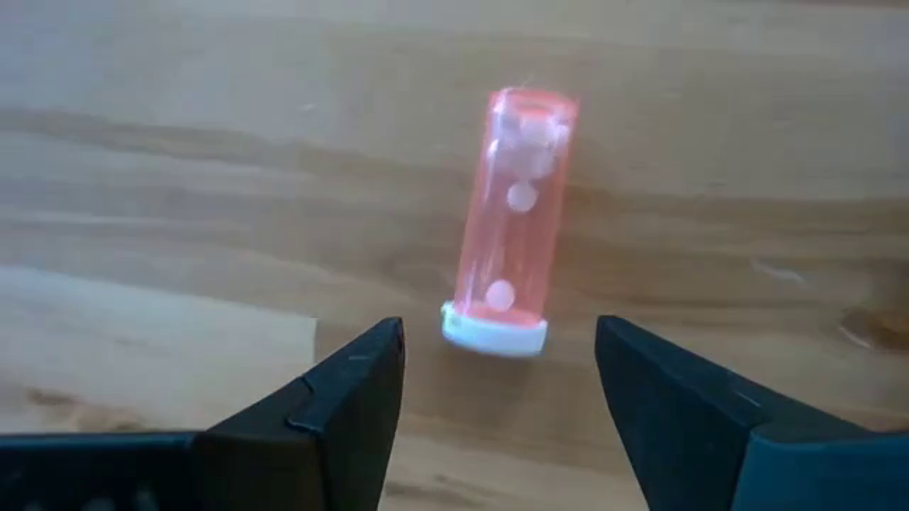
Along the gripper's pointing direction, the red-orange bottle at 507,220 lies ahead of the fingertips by 2.7 cm.
